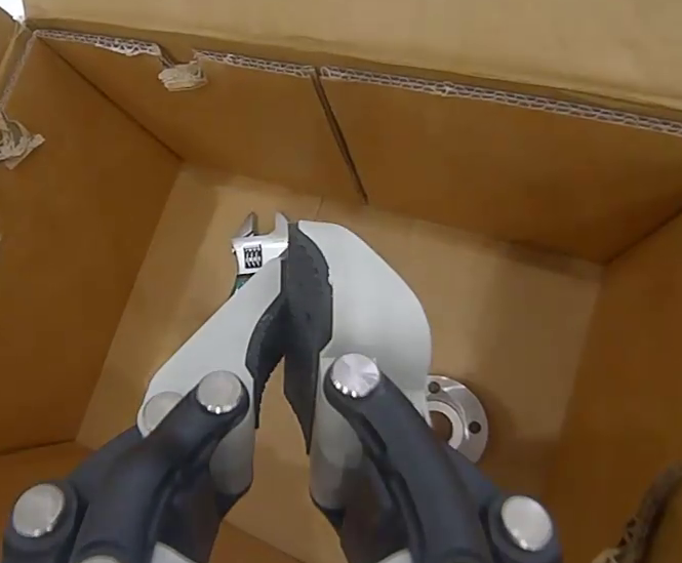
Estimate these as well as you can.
how far between the round metal flange at (456, 415) and the point at (550, 9)
Report lengths in millimetres.
Close to 202 millimeters.
how far between the point at (200, 155) and the point at (367, 470)
Report lengths in millimetres.
Close to 284 millimeters.
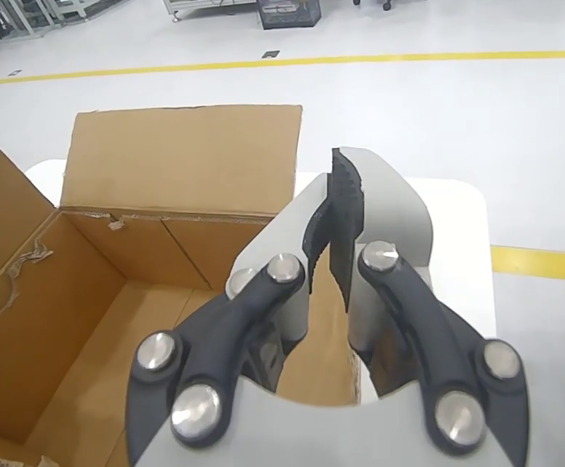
how far between the point at (12, 70) and the point at (3, 12)
Report lengths in millimetres.
Close to 1296 millimeters.
how far between the point at (563, 379) and the point at (413, 344)
Report lengths in millimetres.
Close to 1093 millimeters.
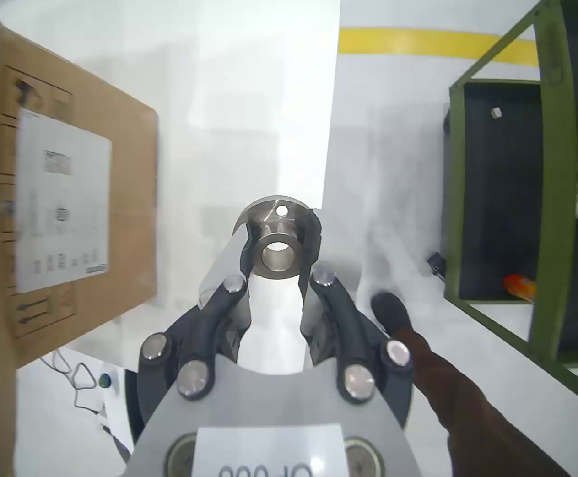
how far between the short steel flanged bushing at (276, 213) and the point at (62, 335)
Report lengths in millimetres.
Close to 214 millimeters.
how far between the point at (330, 300) and the point at (327, 97)
Report lengths in millimetres.
Close to 221 millimeters.
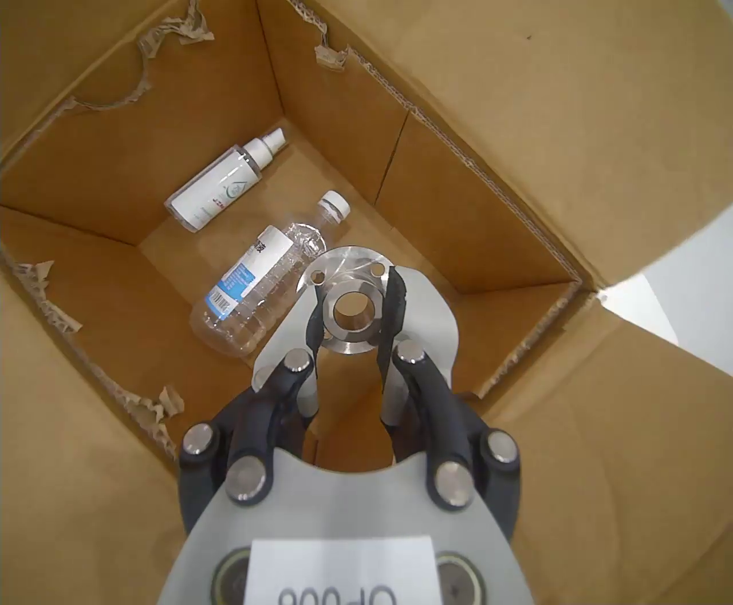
how far between the spray bottle at (217, 183) and the point at (574, 250)
Report lengths in millimetres.
Close to 295 millimeters.
how far between the point at (546, 256) and the metal flange at (342, 263)
Report lengths in millimetres.
Close to 120 millimeters.
